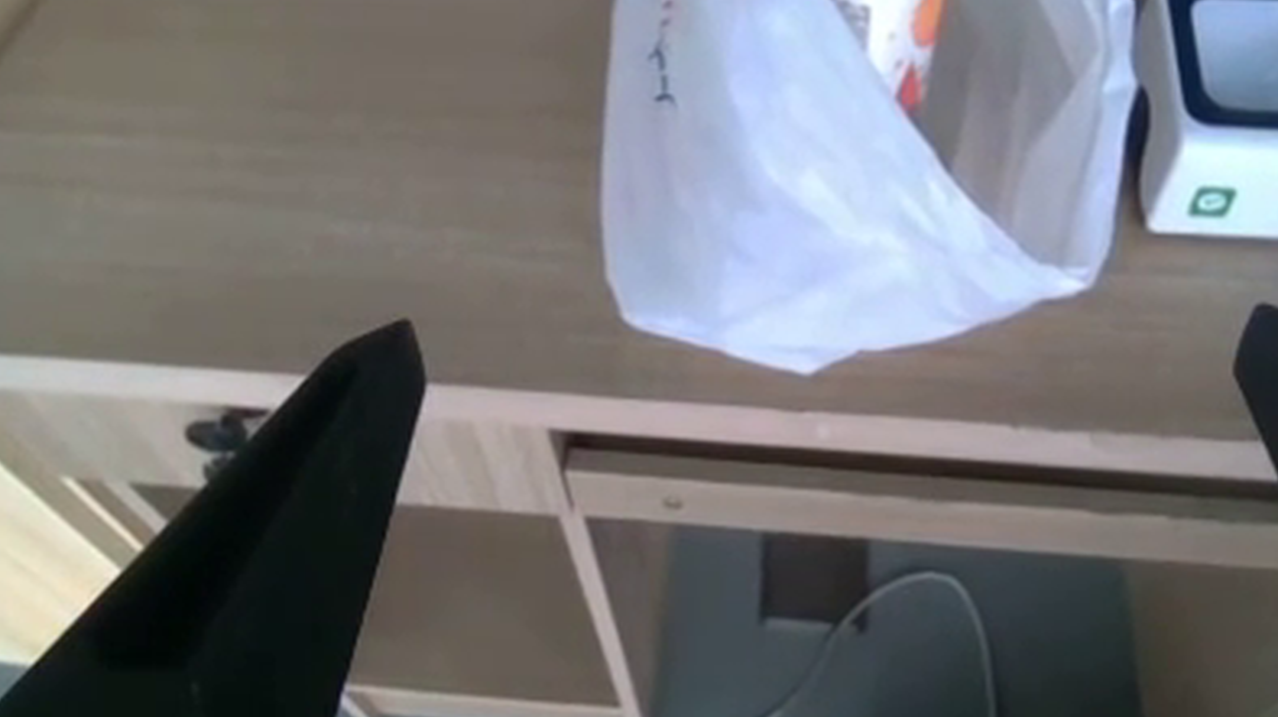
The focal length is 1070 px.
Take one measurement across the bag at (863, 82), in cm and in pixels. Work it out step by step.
Real size ≈ 20.6 cm
Opposite edges: (611, 82), (1133, 82)
Size in the image = 1133 − 611 = 522 px
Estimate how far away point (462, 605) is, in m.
0.988
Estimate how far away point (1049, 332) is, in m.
0.457
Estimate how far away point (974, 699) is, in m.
1.053
